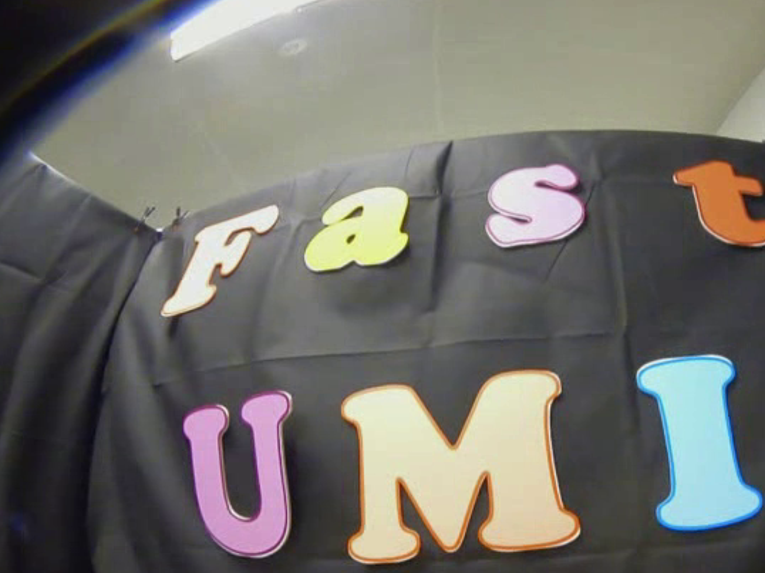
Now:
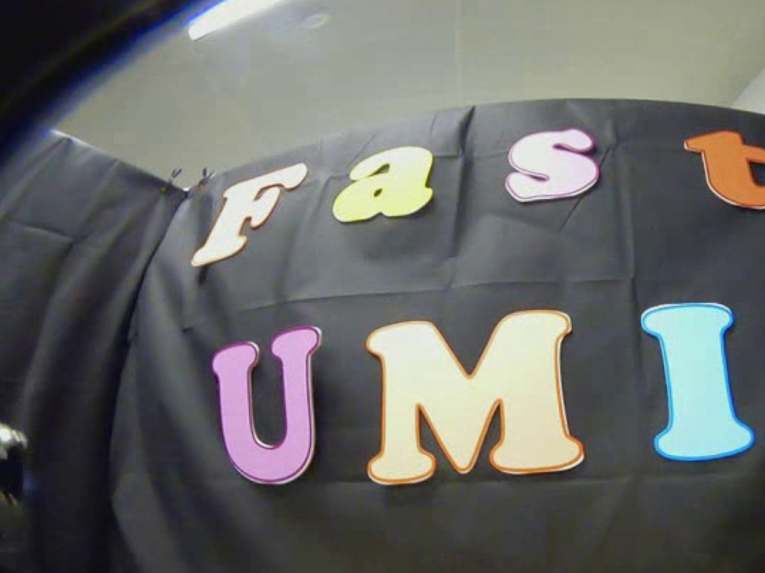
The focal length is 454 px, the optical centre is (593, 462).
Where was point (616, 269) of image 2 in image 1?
[607, 320]
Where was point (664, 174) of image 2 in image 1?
[654, 211]
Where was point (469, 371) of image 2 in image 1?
[453, 441]
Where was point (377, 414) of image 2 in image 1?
[355, 488]
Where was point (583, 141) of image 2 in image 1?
[567, 177]
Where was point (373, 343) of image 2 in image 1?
[348, 409]
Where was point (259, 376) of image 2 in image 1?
[231, 443]
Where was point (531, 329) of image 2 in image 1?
[517, 391]
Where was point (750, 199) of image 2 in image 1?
[745, 236]
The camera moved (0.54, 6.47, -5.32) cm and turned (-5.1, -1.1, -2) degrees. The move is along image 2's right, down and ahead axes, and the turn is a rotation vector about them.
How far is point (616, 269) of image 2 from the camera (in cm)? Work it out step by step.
Same point in image 1: (607, 320)
Lens distortion: too large to triangulate
Depth ≈ 74.8 cm
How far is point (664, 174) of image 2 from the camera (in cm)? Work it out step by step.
Same point in image 1: (654, 211)
Lens distortion: too large to triangulate
Depth ≈ 77.4 cm
